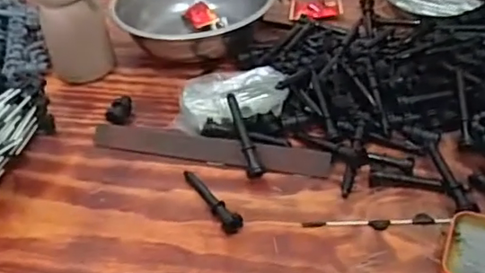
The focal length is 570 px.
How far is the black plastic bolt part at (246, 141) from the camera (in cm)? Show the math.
Edge pixels: (229, 92), (258, 178)
Physical size ≈ 9.4 cm
Size in pixels = √((258 − 229)² + (178 − 92)²) = 91 px
Depth = focal length × physical size / size in pixels = 570 × 9.4 / 91 = 58.9 cm
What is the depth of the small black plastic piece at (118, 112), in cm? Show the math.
Edge pixels: (120, 95), (120, 125)
Physical size ≈ 3.5 cm
Size in pixels = 125 − 95 = 30 px
Depth = focal length × physical size / size in pixels = 570 × 3.5 / 30 = 66.5 cm
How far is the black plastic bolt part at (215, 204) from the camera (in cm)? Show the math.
Edge pixels: (183, 173), (240, 229)
Physical size ≈ 7.9 cm
Size in pixels = √((240 − 183)² + (229 − 173)²) = 80 px
Depth = focal length × physical size / size in pixels = 570 × 7.9 / 80 = 56.3 cm
